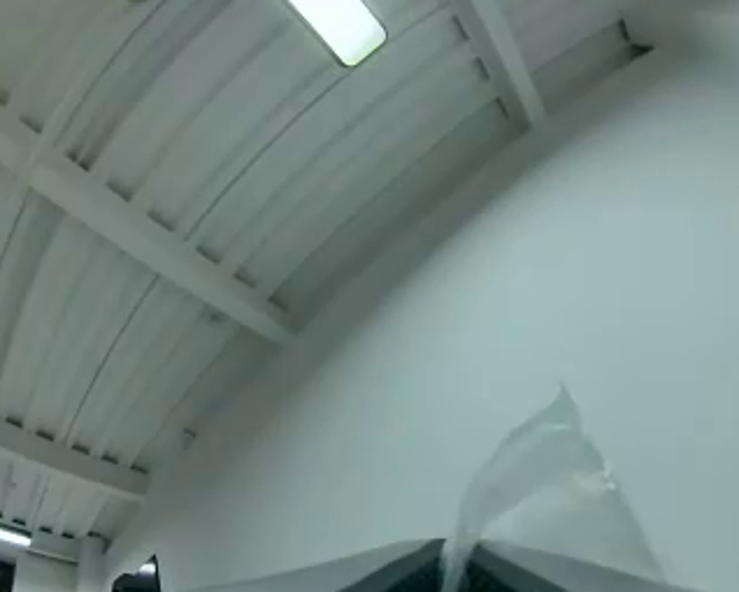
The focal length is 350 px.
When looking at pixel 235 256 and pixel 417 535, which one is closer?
pixel 417 535

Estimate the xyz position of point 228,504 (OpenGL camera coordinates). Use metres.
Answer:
(-0.724, -0.969, -1.500)

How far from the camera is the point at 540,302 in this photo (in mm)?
972

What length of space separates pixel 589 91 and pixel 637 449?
1691mm

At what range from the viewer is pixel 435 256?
4.716ft

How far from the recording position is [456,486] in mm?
822

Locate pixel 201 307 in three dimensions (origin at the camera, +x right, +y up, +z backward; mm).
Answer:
(-886, -42, -1830)

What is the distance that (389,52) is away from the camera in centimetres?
141.4

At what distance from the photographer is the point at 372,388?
1.249 m

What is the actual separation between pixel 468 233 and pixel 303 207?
0.795 meters

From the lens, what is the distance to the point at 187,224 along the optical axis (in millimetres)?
1607

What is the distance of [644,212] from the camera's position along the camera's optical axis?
88.4 centimetres

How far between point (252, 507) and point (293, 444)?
361 millimetres

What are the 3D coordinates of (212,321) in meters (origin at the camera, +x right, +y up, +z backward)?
(-0.850, -0.119, -1.888)

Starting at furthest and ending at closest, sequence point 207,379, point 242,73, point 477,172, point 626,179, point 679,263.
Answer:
1. point 207,379
2. point 477,172
3. point 242,73
4. point 626,179
5. point 679,263

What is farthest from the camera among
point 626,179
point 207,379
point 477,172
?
point 207,379

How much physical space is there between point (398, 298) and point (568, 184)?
2.636ft

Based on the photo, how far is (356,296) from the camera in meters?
1.662

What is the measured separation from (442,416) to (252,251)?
1249mm

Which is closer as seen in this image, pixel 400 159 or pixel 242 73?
pixel 242 73

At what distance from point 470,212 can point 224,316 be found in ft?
4.471

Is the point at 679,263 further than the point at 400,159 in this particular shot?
No

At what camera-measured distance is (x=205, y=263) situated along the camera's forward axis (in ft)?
5.508
